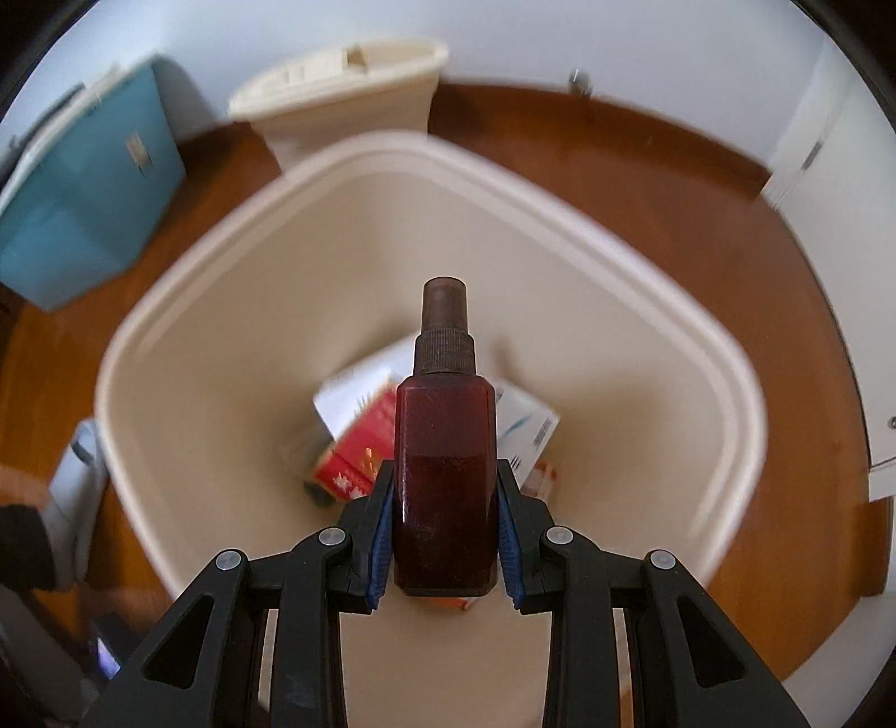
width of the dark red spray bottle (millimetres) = 29
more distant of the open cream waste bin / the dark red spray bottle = open cream waste bin
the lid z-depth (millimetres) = 340
